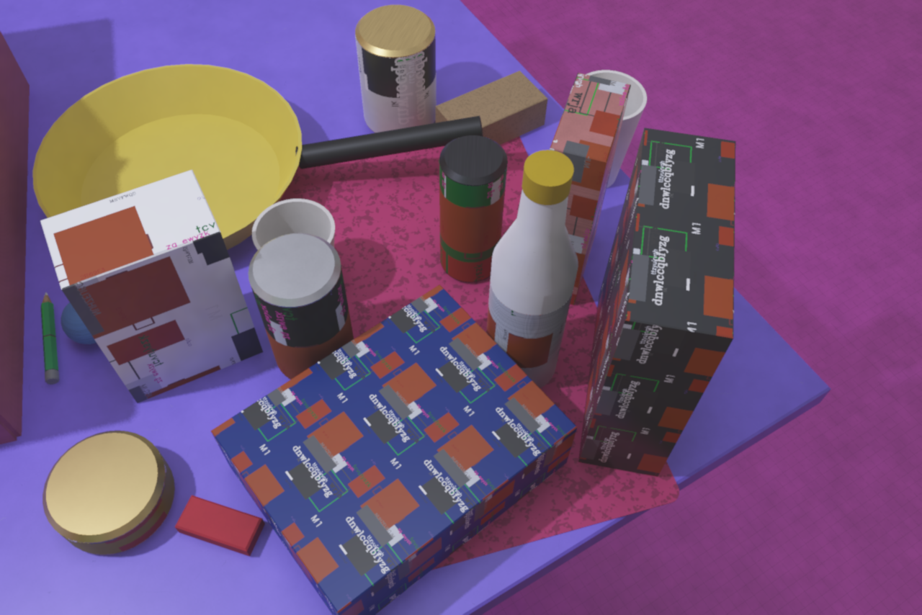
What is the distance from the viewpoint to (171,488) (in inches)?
24.13

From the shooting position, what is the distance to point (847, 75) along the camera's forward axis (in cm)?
219.2

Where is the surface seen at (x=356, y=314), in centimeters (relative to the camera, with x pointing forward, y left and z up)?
(71.5, 9.0, -0.6)

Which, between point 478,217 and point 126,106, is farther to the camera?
point 126,106

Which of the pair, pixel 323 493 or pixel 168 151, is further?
pixel 168 151

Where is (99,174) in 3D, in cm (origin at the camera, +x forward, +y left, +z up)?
(79.5, 34.7, 12.8)

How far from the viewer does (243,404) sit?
66.6cm

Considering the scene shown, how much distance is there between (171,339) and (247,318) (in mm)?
58

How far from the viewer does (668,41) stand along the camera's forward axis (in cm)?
226.0

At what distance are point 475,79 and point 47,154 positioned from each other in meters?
0.427

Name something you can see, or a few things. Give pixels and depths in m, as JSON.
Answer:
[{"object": "box", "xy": [395, 451], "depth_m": 0.575}]

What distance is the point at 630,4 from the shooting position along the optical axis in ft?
7.700

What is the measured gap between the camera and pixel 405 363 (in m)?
0.614

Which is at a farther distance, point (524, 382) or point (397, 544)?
point (524, 382)

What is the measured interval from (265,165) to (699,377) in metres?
0.484

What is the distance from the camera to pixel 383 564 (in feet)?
1.743

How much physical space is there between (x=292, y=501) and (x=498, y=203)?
276 mm

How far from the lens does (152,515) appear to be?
1.927 ft
